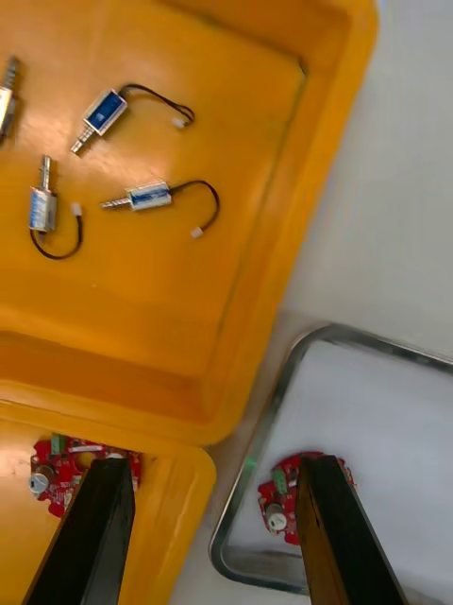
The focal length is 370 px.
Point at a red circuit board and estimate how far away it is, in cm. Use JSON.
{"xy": [277, 503], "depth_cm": 34.3}
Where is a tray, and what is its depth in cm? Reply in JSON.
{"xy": [389, 436], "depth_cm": 35.1}
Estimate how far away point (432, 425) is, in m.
0.354
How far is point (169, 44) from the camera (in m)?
0.266
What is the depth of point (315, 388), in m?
0.333
